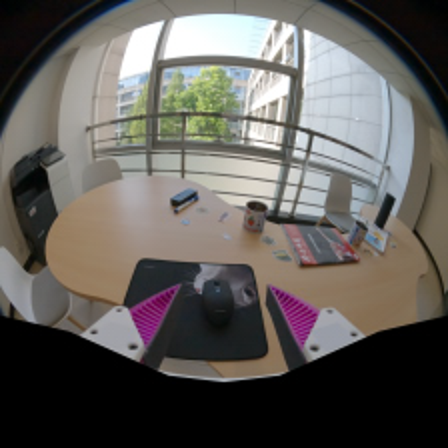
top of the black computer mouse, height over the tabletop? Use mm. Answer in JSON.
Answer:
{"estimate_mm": 51}
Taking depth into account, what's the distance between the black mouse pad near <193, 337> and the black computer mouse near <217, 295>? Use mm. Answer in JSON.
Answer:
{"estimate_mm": 98}
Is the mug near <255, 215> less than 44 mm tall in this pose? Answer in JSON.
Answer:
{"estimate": false}
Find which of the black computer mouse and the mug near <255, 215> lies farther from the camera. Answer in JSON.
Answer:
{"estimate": "mug"}
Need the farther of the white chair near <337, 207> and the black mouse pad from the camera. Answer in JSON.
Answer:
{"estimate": "white chair"}
